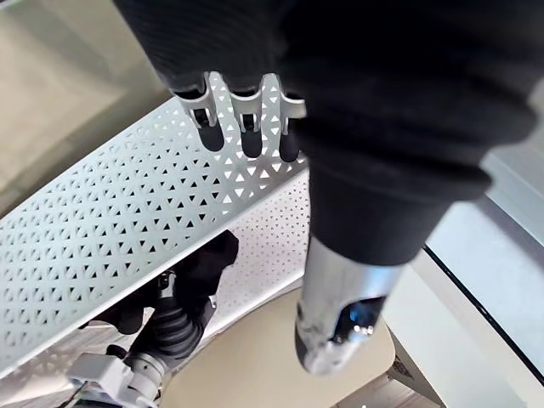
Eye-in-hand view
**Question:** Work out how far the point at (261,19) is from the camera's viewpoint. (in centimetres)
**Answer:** Approx. 4.8cm.

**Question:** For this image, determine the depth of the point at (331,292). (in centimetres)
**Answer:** Approx. 9.1cm.

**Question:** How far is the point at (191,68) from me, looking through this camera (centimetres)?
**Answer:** Approx. 6.6cm.

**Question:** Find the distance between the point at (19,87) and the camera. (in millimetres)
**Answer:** Approx. 155mm.

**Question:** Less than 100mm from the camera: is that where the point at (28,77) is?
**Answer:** No.

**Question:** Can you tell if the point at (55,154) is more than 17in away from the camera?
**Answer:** No.

